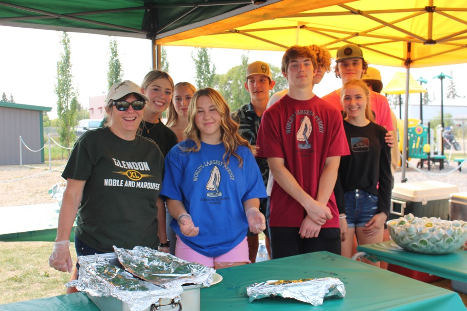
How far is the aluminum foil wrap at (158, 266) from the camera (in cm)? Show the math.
Edge pixels: (115, 254), (212, 281)
Real span ≈ 30.6 cm
Apparent span = sqrt((212 - 115)^2 + (281 - 254)^2) = 101 px
Focal length ≈ 400 px
Distance from the camera = focal length * real span / apparent span = 400 * 30.6 / 101 = 121.2 cm
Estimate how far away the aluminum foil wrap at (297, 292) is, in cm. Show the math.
Edge pixels: (247, 295), (345, 290)
Real span ≈ 31.3 cm
Apparent span = sqrt((345 - 247)^2 + (295 - 290)^2) = 98 px
Distance from the camera = focal length * real span / apparent span = 400 * 31.3 / 98 = 127.8 cm
